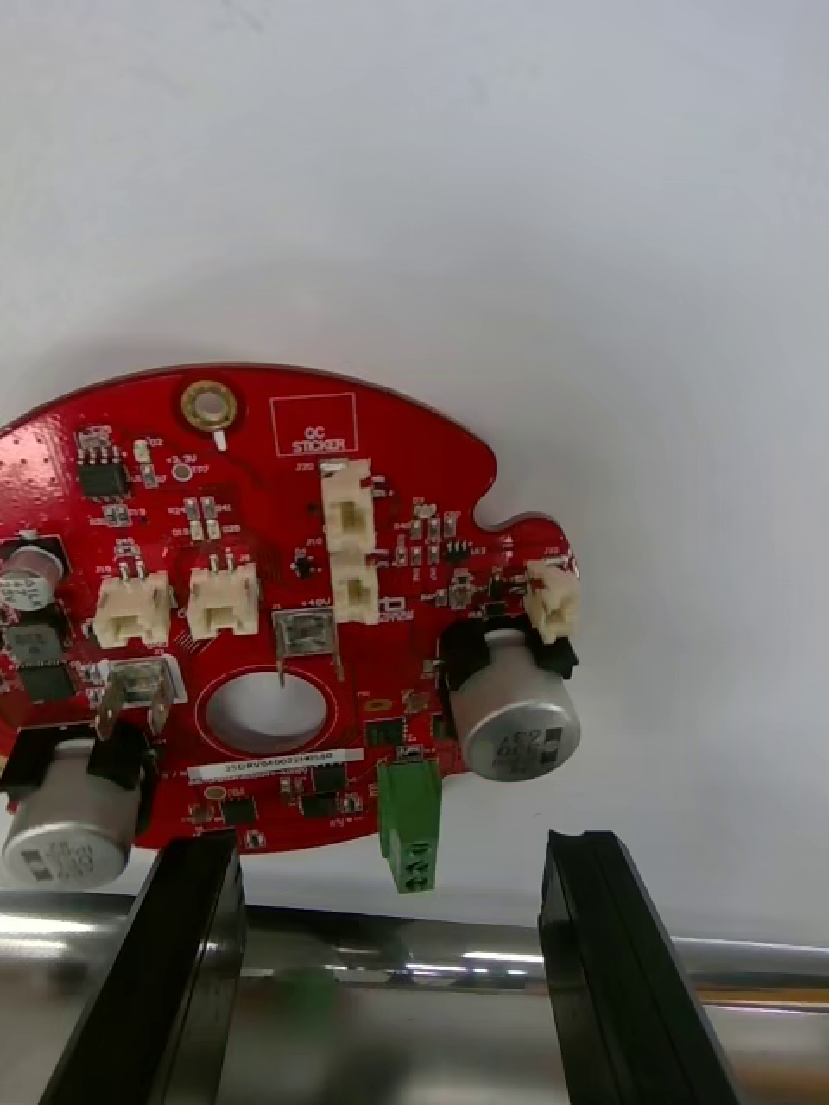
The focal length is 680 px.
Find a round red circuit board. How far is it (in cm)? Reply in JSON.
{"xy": [259, 489], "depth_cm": 8.0}
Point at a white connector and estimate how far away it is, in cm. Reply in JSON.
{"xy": [121, 612], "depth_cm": 8.3}
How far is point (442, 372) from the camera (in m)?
0.09
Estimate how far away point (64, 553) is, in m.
0.08
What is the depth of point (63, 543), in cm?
8.2
